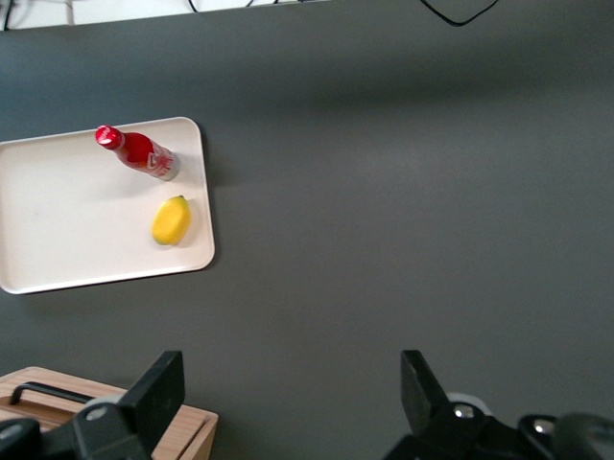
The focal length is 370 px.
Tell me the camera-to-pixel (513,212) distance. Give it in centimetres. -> 64.3
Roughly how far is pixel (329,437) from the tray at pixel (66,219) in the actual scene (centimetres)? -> 59.2
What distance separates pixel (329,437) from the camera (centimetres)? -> 62.7
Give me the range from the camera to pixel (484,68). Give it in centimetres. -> 65.4
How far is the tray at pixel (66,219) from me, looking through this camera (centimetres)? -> 64.2
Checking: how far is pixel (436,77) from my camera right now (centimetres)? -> 65.4
